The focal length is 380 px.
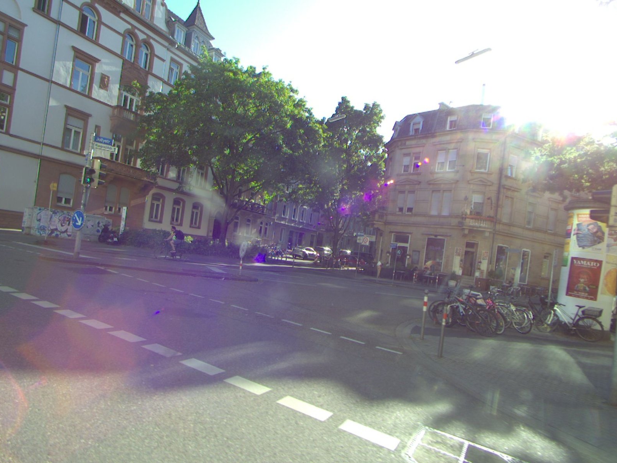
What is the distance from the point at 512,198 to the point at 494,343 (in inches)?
1059

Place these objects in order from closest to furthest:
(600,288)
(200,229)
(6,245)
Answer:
1. (600,288)
2. (6,245)
3. (200,229)

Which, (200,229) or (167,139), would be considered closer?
(167,139)

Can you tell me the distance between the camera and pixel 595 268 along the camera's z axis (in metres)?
12.1

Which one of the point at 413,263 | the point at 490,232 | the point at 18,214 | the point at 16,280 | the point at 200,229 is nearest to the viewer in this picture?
the point at 16,280

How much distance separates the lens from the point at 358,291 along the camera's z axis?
17309 millimetres

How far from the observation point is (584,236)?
12326 millimetres

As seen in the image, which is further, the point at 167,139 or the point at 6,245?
the point at 167,139

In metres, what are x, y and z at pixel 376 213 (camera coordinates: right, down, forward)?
(6.51, -1.66, 36.84)

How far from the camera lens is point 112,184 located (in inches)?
1143

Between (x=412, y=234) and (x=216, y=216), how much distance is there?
19936 millimetres

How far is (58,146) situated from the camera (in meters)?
25.3

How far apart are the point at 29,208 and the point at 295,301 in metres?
22.4

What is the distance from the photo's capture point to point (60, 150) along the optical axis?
25.4 meters

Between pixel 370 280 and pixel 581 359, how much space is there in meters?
19.8

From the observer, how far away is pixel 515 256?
32.4 m

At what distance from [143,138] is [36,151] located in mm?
6696

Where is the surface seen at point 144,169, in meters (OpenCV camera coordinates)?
(-11.01, -4.02, 25.14)

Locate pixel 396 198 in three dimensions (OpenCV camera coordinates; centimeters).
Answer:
(815, -291, 3618)

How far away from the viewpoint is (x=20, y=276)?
8223 mm

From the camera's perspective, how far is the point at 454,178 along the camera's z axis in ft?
106

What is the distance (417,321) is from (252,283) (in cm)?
587
